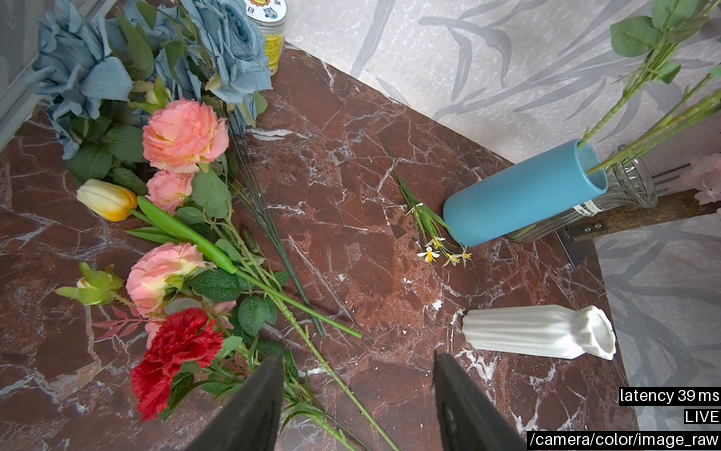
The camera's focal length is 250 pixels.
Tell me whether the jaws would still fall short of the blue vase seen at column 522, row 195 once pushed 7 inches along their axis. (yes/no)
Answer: Yes
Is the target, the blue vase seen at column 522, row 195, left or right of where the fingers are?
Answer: Right
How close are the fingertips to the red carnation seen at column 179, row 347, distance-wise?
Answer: Roughly 6.7 inches
